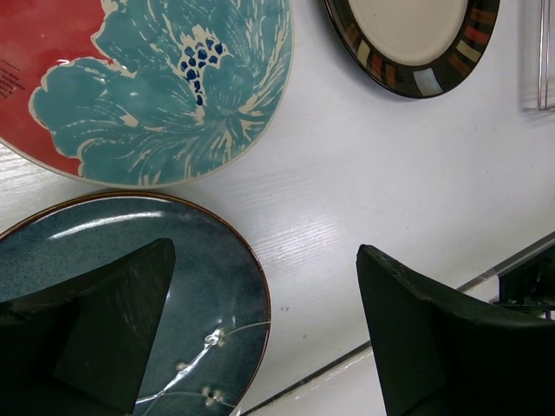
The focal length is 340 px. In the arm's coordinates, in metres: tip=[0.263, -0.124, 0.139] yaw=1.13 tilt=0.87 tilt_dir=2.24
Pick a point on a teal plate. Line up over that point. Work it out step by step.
Teal plate: at (204, 287)
Going straight down, the gripper lands at: (201, 218)
Error right in the image ≈ 0.006 m
Error up in the image ≈ -0.057 m
Image right, in the arm's axes = (cos(yaw), sin(yaw)) = (cos(1.13), sin(1.13)) = (0.427, 0.904)
Image up, in the arm's axes = (-sin(yaw), cos(yaw)) = (-0.904, 0.427)
Move = error right · image right + error up · image up = 0.006 · (0.427, 0.904) + (-0.057) · (-0.904, 0.427) = (0.054, -0.019) m
Target = tip + move = (0.263, -0.124) + (0.054, -0.019) = (0.317, -0.143) m
Distance to move = √(0.054² + (-0.019)²) = 0.057 m
Lined up to begin with (within 0.02 m)? 0.057 ≥ 0.02, so no
